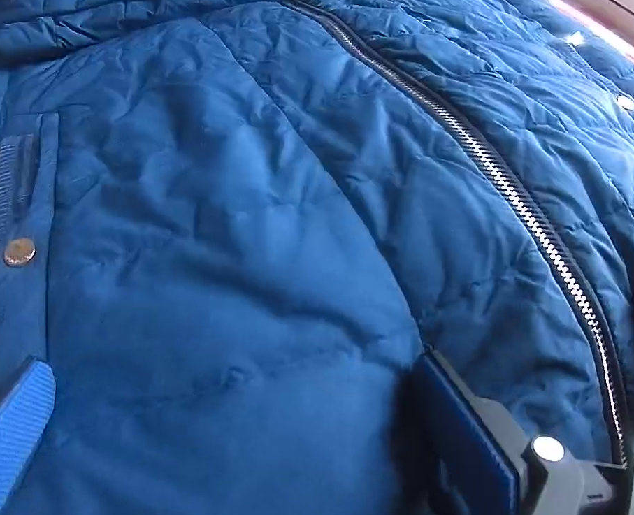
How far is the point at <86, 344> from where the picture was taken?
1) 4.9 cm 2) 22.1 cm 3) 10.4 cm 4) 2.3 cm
3
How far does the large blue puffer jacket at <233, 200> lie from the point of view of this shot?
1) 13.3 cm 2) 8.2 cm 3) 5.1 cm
1
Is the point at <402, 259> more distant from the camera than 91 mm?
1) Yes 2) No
1
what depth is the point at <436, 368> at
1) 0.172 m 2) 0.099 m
2
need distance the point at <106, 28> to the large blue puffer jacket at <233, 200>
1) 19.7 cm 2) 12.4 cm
1
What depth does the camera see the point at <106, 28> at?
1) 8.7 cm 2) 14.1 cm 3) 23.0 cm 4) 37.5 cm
3
